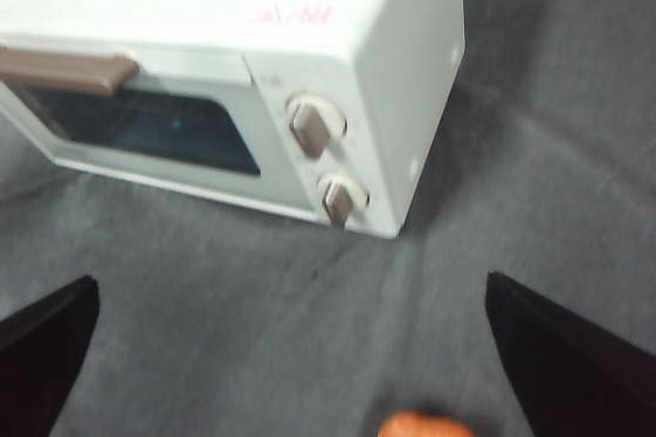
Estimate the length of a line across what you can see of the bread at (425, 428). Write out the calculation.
Actual size: about 5.0 cm
Opposite edges: (379, 428), (469, 428)
Size in the image = 469 - 379 = 90 px
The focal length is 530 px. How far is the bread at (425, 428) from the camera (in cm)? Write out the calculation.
Depth = focal length * actual size / size in the image = 530 * 5.0 / 90 = 29.4 cm
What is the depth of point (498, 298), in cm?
11.3
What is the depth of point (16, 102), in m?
0.46
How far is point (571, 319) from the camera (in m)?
0.10
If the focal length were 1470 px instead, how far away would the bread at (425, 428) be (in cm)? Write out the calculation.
Depth = focal length * actual size / size in the image = 1470 * 5.0 / 90 = 81.7 cm
